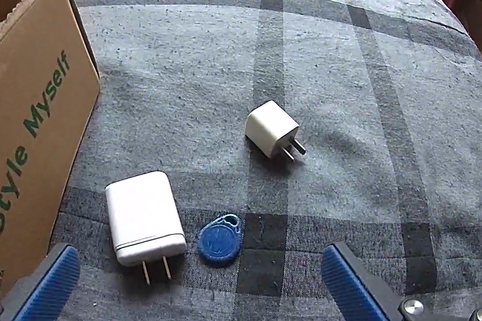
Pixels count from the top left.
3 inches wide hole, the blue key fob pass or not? yes
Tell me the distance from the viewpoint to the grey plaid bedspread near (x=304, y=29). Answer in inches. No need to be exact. 11 inches
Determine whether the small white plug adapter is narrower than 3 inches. yes
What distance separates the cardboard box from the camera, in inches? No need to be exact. 6 inches
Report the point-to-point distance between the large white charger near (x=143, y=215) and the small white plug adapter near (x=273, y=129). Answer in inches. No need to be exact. 4 inches
